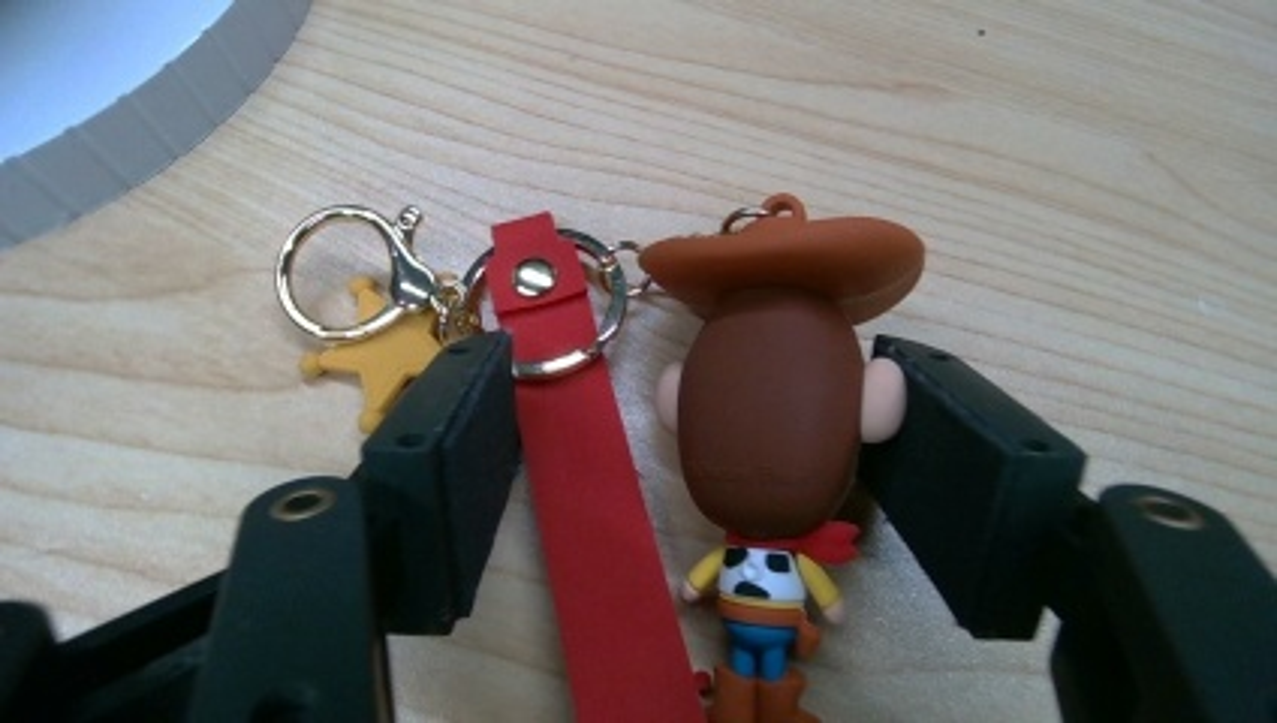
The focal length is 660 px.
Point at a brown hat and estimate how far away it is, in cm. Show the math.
Location: (847, 257)
Endpoints: (643, 250), (923, 261)
Span in pixels = √((923 − 643)² + (261 − 250)²) = 280 px
True span ≈ 3.7 cm
Depth = focal length × true span ÷ span in pixels = 660 × 3.7 ÷ 280 = 8.7 cm
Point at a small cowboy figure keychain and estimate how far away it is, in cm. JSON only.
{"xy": [772, 399], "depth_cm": 8.6}
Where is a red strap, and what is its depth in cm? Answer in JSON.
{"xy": [630, 679], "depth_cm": 8.8}
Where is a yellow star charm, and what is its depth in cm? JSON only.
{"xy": [387, 356], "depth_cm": 11.0}
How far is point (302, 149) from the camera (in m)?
0.132
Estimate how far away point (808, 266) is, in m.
0.086
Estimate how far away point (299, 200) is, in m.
0.127
